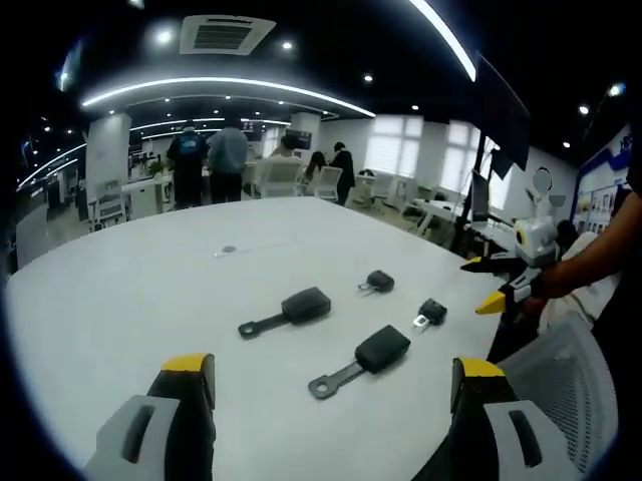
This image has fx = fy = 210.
The point at x=404, y=324 lies at roughly 36.0 centimetres from the camera.
The point at x=376, y=377 and the point at x=356, y=319 are 12.4 centimetres apart.
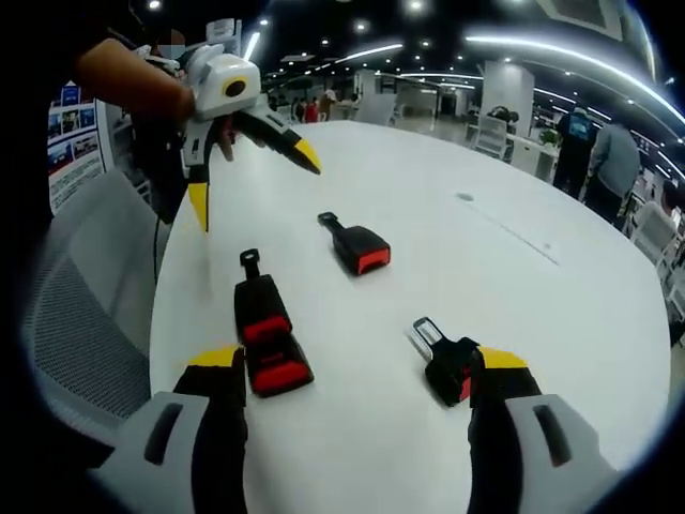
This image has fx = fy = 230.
The point at x=271, y=157 lies at roughly 77.6 centimetres from the camera.
The point at x=440, y=373 and the point at x=271, y=157 are 85.9 centimetres apart.
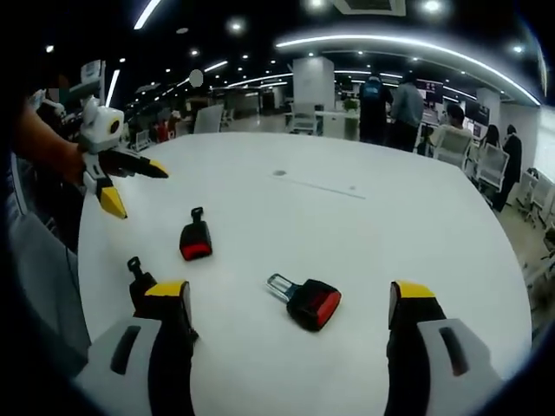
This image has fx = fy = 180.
The point at x=233, y=96 lies at roughly 474.2 centimetres from the camera.
The point at x=233, y=96 and the point at x=304, y=126 are 369.8 centimetres apart.
